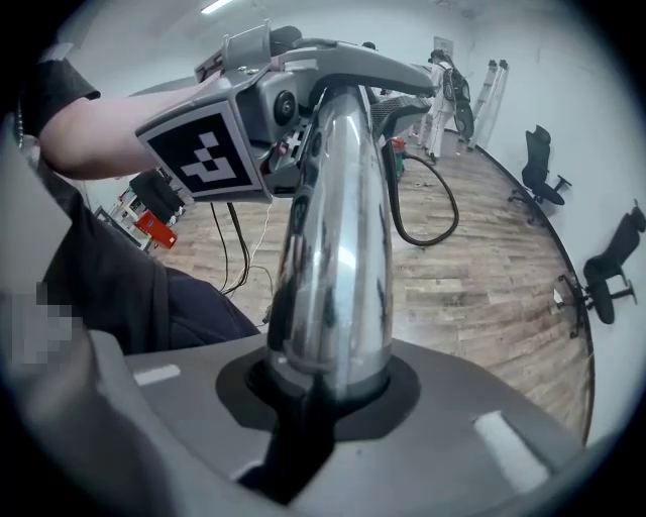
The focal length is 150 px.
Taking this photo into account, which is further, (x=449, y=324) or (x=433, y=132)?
(x=433, y=132)

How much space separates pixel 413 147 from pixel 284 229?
247.4 cm

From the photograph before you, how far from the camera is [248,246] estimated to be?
1227 millimetres

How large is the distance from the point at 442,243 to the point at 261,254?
1.42m

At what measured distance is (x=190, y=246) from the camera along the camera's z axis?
1.37m

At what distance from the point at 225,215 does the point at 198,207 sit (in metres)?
0.78

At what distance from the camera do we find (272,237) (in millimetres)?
1249

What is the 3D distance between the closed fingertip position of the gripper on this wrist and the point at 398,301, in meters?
0.90

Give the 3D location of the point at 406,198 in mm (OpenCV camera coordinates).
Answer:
(814, -516, 1322)

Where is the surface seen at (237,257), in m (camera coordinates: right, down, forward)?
(-0.709, 0.054, 1.177)

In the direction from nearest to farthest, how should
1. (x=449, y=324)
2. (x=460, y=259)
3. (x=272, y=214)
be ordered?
(x=449, y=324) < (x=460, y=259) < (x=272, y=214)

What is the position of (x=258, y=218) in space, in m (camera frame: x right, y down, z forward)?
(-0.626, -0.326, 1.419)

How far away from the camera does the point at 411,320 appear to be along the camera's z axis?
760mm

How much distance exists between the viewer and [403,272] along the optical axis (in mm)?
932

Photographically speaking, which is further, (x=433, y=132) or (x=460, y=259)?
(x=433, y=132)

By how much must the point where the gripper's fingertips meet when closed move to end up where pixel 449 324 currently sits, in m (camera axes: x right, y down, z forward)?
(0.764, 0.382, 0.589)

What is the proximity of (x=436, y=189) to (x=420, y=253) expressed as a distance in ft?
3.11

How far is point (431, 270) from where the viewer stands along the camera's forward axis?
2.968 ft

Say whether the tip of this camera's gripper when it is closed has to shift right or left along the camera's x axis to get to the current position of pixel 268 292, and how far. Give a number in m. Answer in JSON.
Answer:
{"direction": "left", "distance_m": 0.351}

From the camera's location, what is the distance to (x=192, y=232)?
4.946 ft

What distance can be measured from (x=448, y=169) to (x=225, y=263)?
2866 millimetres

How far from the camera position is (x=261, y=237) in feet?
4.16

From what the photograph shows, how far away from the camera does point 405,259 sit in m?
0.98

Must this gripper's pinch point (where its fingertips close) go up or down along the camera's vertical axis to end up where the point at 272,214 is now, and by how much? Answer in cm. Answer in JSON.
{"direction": "up", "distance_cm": 41.5}

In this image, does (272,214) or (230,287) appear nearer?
(230,287)

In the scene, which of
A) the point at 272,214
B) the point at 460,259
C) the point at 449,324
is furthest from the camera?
the point at 272,214

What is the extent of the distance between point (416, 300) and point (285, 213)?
1278 millimetres
